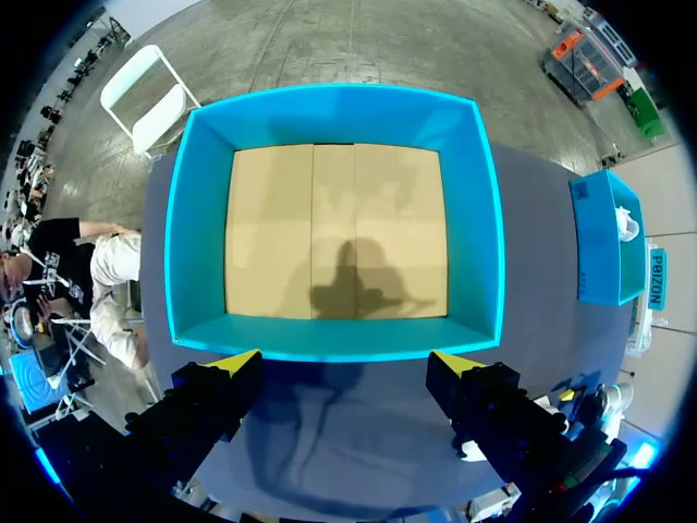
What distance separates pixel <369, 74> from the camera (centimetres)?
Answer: ~113.8 cm
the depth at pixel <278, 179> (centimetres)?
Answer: ~33.7 cm
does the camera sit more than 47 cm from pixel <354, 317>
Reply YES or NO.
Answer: NO
